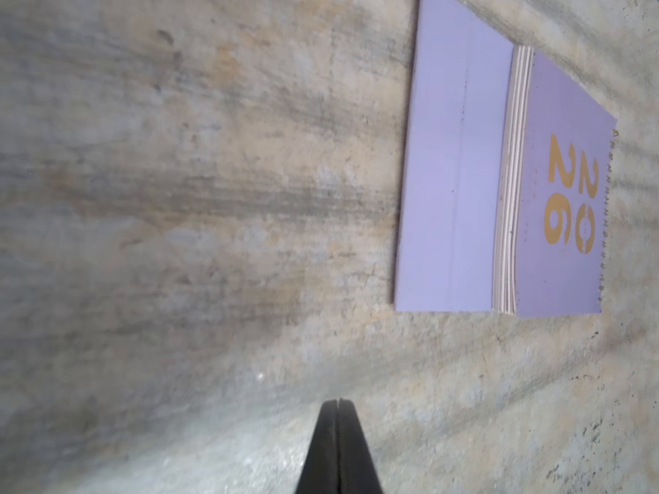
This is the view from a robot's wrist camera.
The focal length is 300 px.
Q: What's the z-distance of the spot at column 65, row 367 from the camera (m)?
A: 0.089
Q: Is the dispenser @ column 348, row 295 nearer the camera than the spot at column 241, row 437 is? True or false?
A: not in view
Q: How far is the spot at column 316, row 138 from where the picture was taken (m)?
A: 0.126
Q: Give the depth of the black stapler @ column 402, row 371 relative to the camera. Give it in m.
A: not in frame
